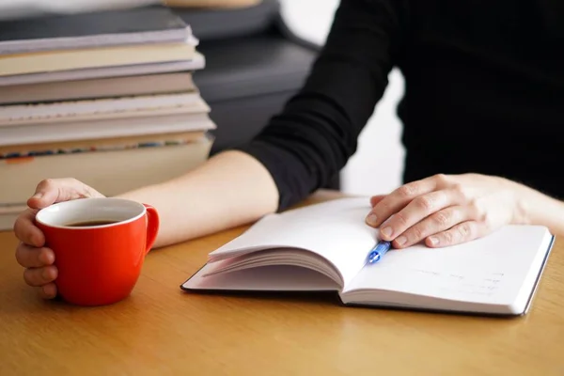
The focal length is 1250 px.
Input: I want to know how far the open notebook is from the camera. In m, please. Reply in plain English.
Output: The z-distance from the camera to the open notebook is 0.926 m.
